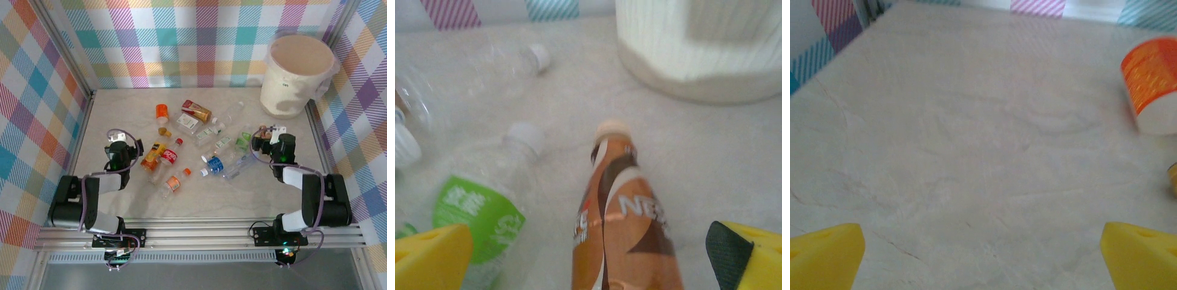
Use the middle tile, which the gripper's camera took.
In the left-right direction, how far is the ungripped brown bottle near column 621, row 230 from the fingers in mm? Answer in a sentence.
In the left-right direction, the ungripped brown bottle near column 621, row 230 is displaced from the claw by 17 millimeters to the right.
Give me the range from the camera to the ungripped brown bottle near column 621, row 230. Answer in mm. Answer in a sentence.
The camera sees the ungripped brown bottle near column 621, row 230 at a depth of 119 millimeters.
